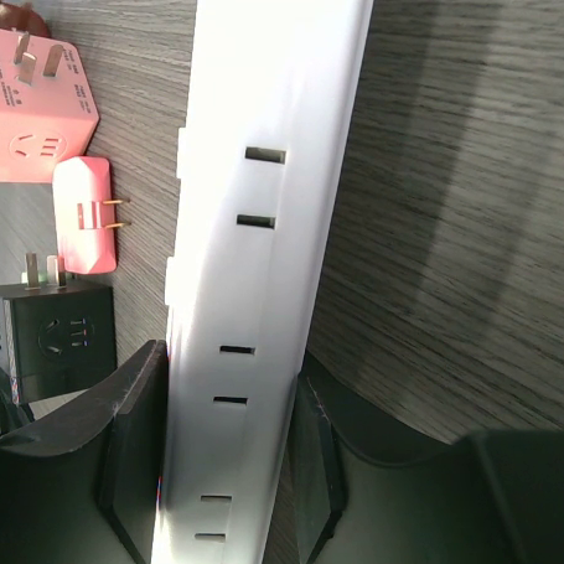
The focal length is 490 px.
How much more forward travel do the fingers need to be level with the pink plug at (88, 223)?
Still 11.7 cm.
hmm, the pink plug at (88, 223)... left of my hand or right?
left
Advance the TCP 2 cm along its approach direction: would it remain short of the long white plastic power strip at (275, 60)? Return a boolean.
False
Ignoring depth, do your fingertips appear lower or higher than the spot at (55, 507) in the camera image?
The fingertips are higher in the camera image.
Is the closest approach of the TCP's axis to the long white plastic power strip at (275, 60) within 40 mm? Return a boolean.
False
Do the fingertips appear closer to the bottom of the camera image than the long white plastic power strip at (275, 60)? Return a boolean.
True.
